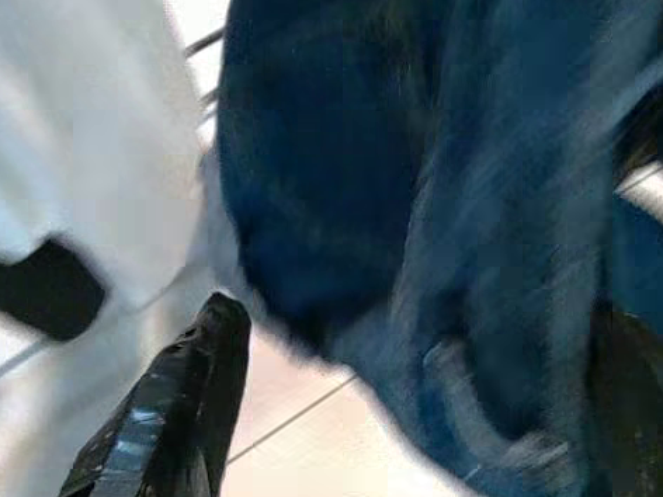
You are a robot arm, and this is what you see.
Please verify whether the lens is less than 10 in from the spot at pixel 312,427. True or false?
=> False.
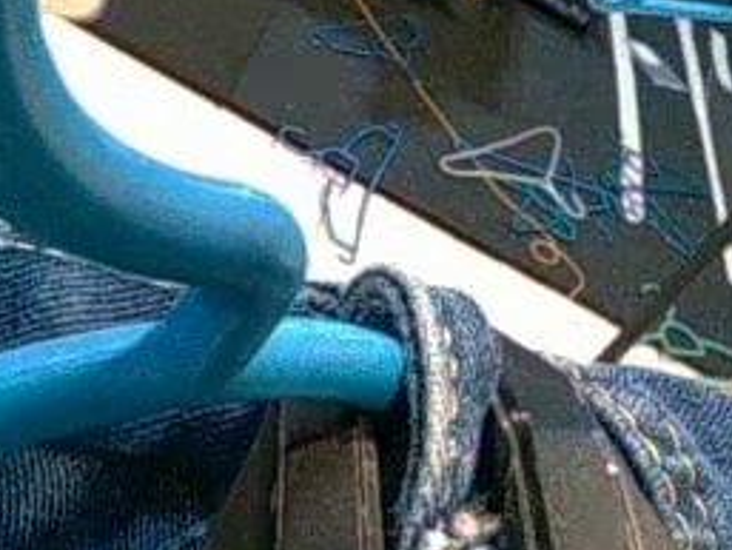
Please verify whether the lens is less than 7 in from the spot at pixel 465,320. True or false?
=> True.
